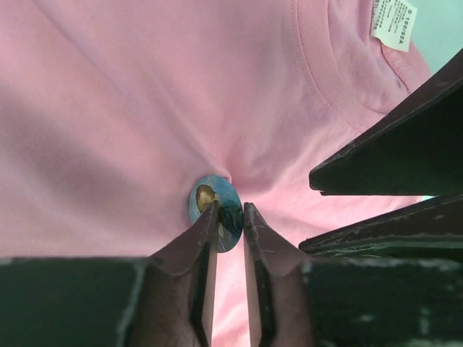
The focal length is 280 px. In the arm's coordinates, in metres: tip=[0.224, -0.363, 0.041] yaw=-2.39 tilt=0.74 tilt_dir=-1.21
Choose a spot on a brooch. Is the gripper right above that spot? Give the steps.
Brooch: pixel (225, 196)
Where the gripper would land: (230, 209)
Error right in the image ≈ -0.002 m
Error up in the image ≈ 0.006 m
Image right, in the arm's axes = (cos(yaw), sin(yaw)) = (cos(-2.39), sin(-2.39)) = (-0.731, -0.683)
Image up, in the arm's axes = (-sin(yaw), cos(yaw)) = (0.683, -0.731)
Move = error right × image right + error up × image up = -0.002 × (-0.731, -0.683) + 0.006 × (0.683, -0.731) = (0.006, -0.003) m
New position = tip + move = (0.224, -0.363) + (0.006, -0.003) = (0.230, -0.366) m
Length of the move = √(0.006² + (-0.003)²) = 0.007 m
Lined up (within 0.02 m)? 0.007 < 0.02, so yes
